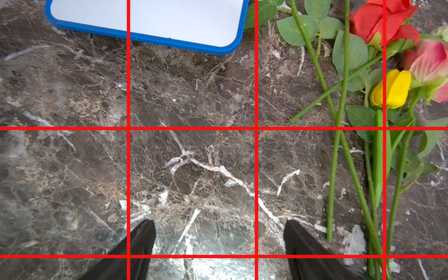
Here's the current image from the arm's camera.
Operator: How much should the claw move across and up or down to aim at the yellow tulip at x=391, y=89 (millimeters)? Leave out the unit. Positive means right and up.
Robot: 217, 52
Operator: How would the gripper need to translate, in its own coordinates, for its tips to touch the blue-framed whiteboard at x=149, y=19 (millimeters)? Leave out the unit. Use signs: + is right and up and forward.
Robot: -72, 119, 137
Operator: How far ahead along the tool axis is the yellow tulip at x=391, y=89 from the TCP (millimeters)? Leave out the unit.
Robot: 139
